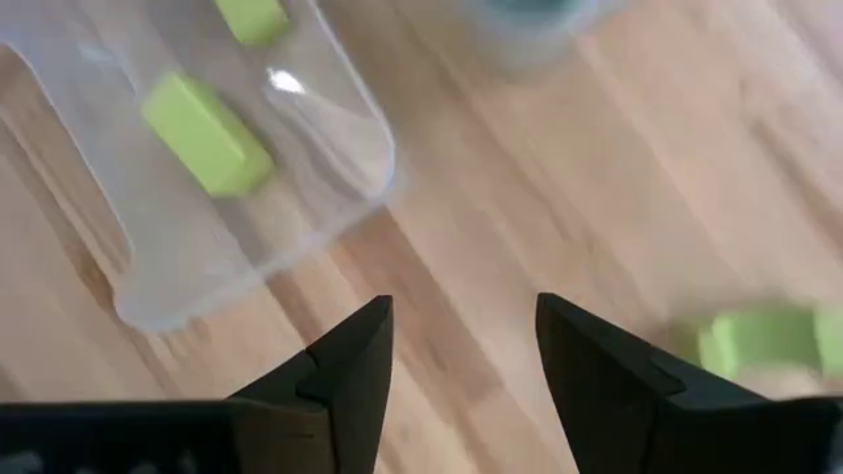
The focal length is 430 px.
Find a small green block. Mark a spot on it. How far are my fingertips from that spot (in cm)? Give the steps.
Where the fingertips would meet: at (471, 311), depth ≈ 10.9 cm
Small green block: at (200, 129), depth ≈ 21.9 cm
Ahead = object depth - fingertip depth = 21.9 - 10.9 = 11.0 cm
Right of the fingertips ≈ -12.9 cm
Down from the fingertips ≈ -7.4 cm
Total distance = √(ahead² + right² + down²) = √(11.0² + (-12.9)² + (-7.4)²) = 18.5 cm
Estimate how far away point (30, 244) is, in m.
0.277
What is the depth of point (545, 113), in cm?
23.1
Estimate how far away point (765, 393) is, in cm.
22.5
